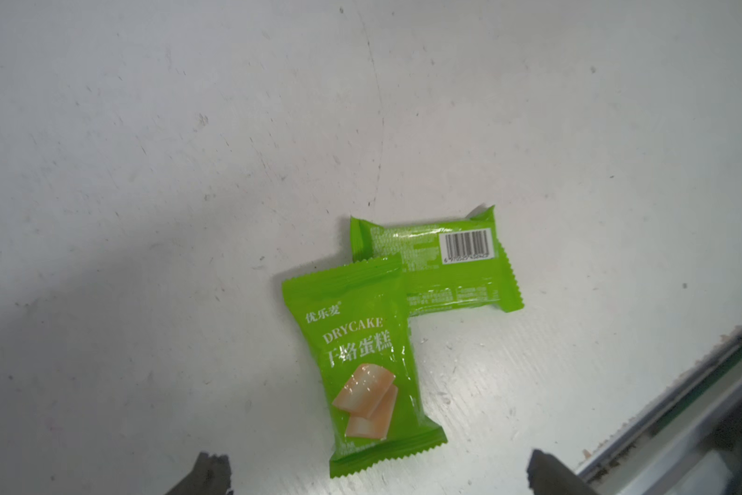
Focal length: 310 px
Measured only along the gripper's pointing direction, how far away from the fingertips is the green cookie packet at (x=347, y=304)?
1: 4.4 centimeters 2: 6.7 centimeters
Answer: 2
Move the end effector until it points at the green cookie packet at (x=347, y=304) — how far in each direction, sideways and vertical?
Answer: left 0.6 centimeters / up 1.2 centimeters
